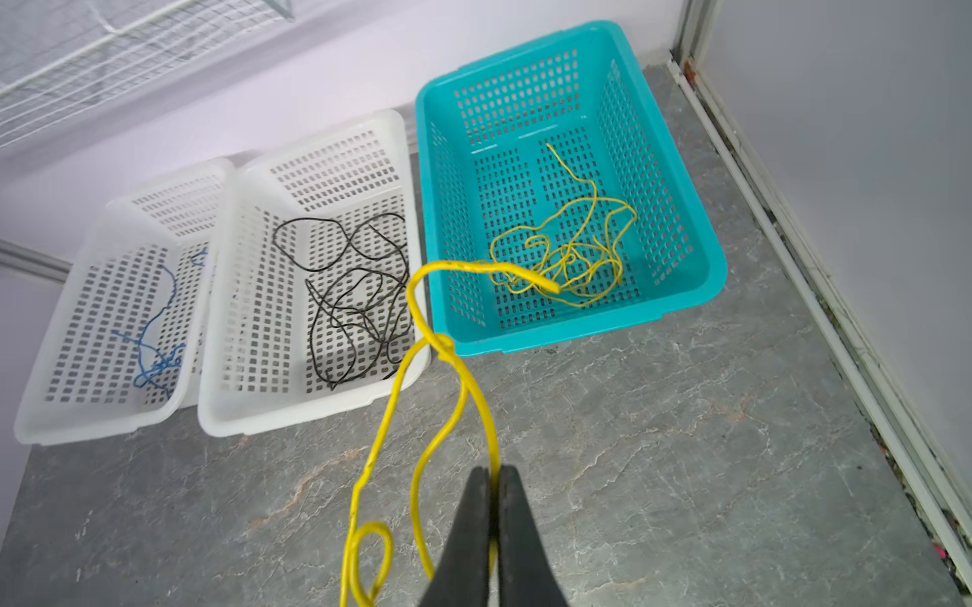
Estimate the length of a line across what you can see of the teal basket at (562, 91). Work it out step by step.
True span ≈ 26.1 cm
Edge pixels: (426, 238), (677, 151)
Apparent span = √((677 - 426)² + (238 - 151)²) = 266 px
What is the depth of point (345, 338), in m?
0.463
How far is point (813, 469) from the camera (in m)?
0.308
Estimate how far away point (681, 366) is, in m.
0.362
